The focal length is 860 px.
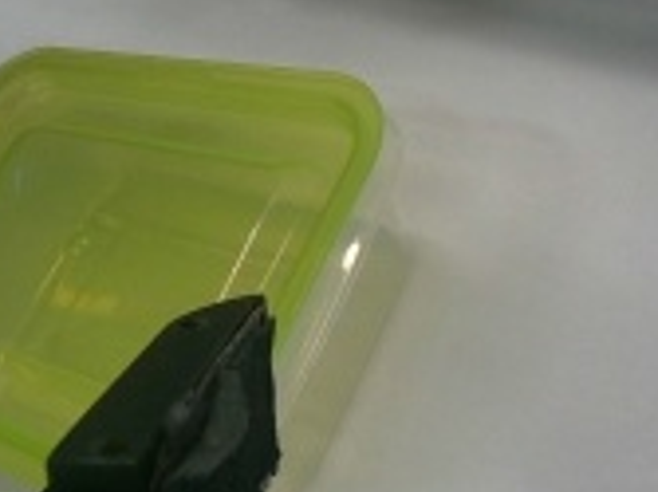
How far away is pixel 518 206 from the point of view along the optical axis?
22.5 centimetres

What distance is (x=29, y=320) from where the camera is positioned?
260mm

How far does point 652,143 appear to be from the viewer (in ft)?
0.703

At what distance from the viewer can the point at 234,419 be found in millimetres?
86

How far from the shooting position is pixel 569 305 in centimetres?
20.3

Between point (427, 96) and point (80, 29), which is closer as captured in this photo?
point (427, 96)

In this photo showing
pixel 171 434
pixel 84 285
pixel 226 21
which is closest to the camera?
pixel 171 434

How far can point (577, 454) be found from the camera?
0.599 feet

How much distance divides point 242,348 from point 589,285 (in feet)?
0.430

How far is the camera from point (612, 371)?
0.188 metres

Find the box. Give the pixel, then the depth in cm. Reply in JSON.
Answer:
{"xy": [84, 257], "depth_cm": 26.2}

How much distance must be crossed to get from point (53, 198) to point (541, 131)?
0.476 feet

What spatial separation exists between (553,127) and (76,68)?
14.1 cm

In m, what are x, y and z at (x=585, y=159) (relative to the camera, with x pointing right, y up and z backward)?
(0.068, 0.023, -0.221)

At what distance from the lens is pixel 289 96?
0.726ft

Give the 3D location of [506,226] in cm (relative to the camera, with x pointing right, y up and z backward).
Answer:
(4.7, 0.5, -22.3)

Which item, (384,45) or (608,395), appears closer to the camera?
(608,395)

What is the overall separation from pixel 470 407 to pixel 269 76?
0.317ft
